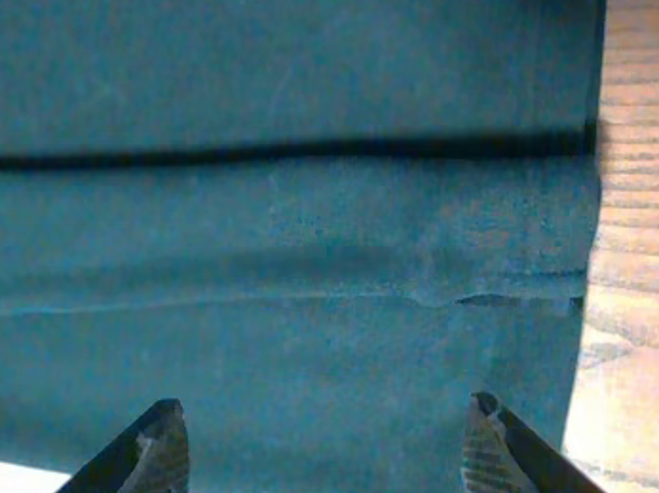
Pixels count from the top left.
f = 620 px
Does the camera see pixel column 33, row 234 from a shorter distance than pixel column 352, row 59?
A) Yes
B) No
B)

Give the 3D distance separating pixel column 635, row 158 and pixel column 158, row 52.
A) 15.5 centimeters
B) 24.1 centimeters
C) 57.9 centimeters
D) 37.3 centimeters
A)

What is the depth value of pixel column 107, row 6?
A) 4.5 centimeters
B) 9.5 centimeters
C) 20.2 centimeters
C)

